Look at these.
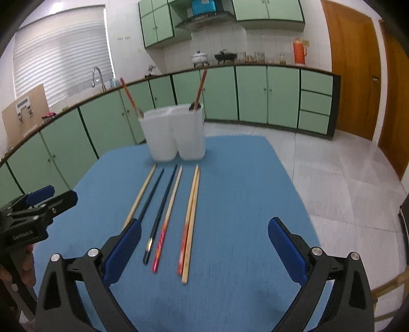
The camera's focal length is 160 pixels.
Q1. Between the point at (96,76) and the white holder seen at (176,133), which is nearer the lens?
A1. The white holder seen at (176,133)

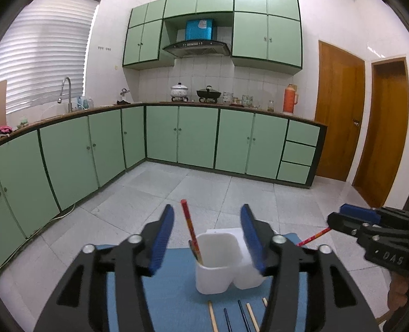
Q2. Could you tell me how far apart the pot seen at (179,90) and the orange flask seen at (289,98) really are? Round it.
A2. 130 cm

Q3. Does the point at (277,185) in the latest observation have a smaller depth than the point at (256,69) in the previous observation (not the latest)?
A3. No

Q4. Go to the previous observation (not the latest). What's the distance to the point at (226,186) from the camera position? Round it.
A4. 30 cm

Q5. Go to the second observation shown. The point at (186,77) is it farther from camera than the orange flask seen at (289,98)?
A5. Yes

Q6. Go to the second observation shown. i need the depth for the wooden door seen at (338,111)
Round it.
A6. 165 cm

